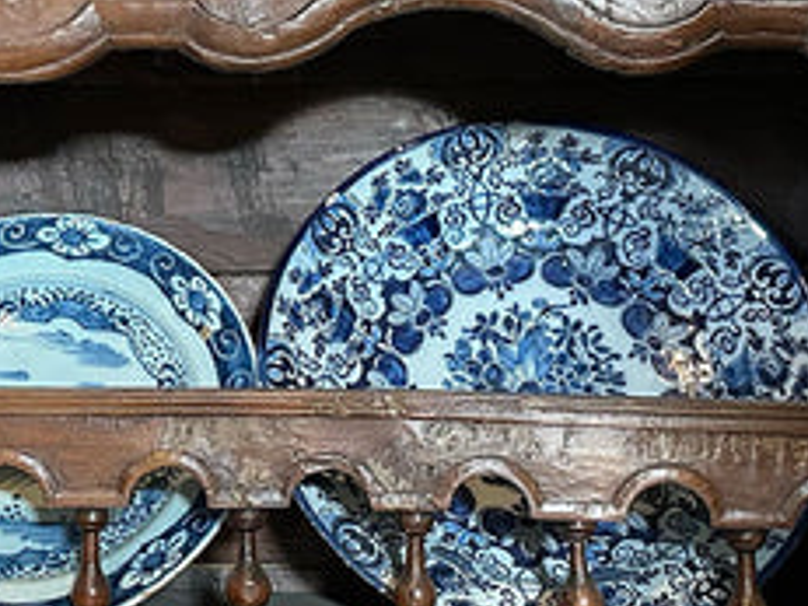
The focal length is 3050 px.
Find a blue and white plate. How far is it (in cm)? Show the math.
Pixel: (543, 320)
Opposite edges: (397, 152), (725, 593)
Size in pixels = sqrt((725 - 397)^2 + (593 - 152)^2) = 550 px
Real size ≈ 36.3 cm
Distance = focal length * real size / size in pixels = 3050 * 36.3 / 550 = 201.3 cm
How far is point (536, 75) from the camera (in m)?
2.092
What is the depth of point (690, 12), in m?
1.798
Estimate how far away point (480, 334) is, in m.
2.020
